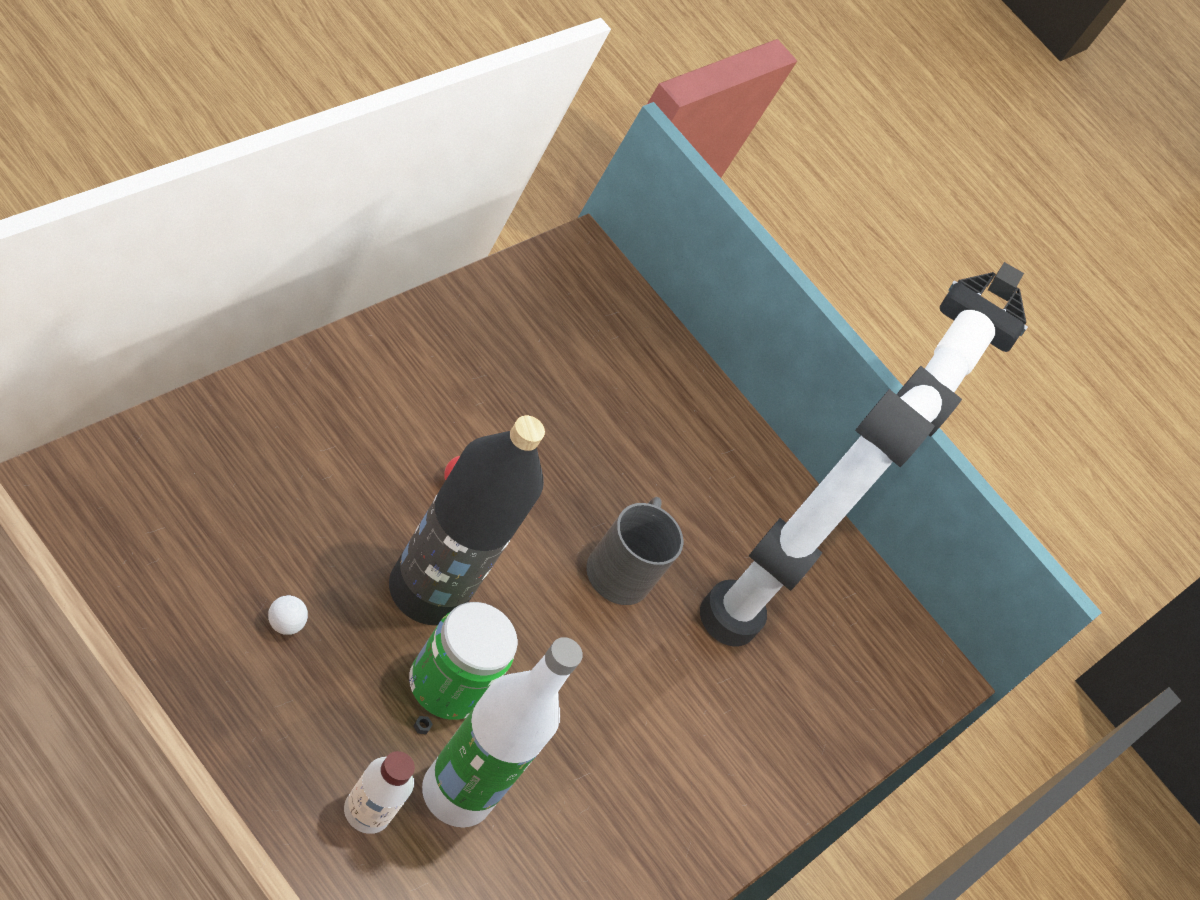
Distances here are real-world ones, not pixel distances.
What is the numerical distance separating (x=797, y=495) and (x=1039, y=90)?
263.4 cm

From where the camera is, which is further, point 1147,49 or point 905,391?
point 1147,49

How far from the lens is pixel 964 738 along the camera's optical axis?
353.3cm

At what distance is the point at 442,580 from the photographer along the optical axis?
2038 millimetres

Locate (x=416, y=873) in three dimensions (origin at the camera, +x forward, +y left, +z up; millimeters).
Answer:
(1939, 180, -414)

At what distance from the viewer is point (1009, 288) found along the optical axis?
2.324m

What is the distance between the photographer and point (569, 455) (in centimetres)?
231.3

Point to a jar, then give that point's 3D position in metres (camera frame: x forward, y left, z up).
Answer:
(462, 659), at (1.965, 0.136, -0.208)

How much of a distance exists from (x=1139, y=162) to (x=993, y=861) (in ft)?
10.211

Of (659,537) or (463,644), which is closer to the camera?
(463,644)

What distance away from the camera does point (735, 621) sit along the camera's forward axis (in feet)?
7.298

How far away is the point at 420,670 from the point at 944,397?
654mm

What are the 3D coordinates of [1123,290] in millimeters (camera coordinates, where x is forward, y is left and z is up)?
(4440, -1172, 357)

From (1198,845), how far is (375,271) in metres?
1.978

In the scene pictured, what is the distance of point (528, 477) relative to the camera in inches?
75.86

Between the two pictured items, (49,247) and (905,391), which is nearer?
(49,247)

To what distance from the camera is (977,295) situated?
229.3cm

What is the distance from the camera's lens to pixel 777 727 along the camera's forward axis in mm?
2209
